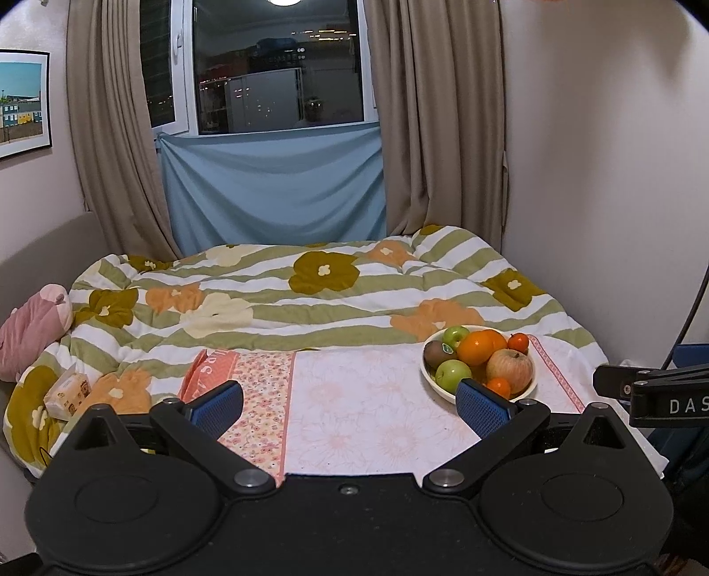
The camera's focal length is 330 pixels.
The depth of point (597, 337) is 38.7 inches.
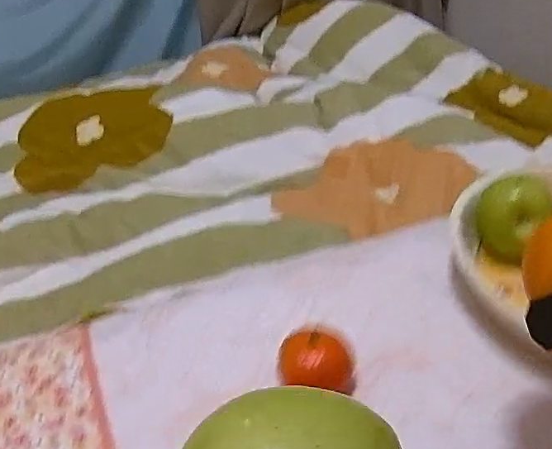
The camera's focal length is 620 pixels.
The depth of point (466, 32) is 59.0 inches.
